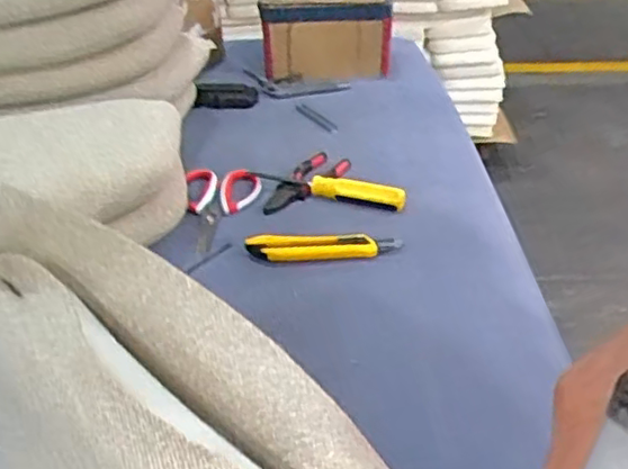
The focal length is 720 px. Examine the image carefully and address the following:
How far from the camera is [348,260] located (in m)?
0.790

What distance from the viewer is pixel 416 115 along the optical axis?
109.2cm

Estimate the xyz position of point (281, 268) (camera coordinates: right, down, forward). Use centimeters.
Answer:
(-3.5, 3.7, 78.7)

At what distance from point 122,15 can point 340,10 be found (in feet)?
1.383

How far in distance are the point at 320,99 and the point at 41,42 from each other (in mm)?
455

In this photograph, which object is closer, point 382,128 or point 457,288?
point 457,288

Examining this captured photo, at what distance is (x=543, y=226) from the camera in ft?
7.367

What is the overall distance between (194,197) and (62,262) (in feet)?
1.762

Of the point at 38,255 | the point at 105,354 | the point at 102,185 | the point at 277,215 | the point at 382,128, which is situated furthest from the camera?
the point at 382,128

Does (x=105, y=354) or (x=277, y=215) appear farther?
(x=277, y=215)

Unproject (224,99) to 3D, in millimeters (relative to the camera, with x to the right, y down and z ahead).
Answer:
(-143, -216, 1168)

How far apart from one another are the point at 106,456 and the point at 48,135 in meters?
0.573

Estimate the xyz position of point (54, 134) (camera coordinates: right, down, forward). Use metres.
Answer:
(-0.283, -0.109, 0.797)

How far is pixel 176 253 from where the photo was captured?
0.781m

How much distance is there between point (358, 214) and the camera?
870 mm

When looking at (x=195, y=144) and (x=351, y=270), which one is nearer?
(x=351, y=270)

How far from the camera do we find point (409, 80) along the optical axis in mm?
1192

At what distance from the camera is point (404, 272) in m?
0.770

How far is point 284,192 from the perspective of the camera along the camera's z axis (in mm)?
907

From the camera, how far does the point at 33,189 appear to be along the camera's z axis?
2.386 feet

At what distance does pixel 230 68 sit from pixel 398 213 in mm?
554

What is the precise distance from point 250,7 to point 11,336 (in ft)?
7.408

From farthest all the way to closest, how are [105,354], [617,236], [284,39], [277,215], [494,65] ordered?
[494,65]
[617,236]
[284,39]
[277,215]
[105,354]
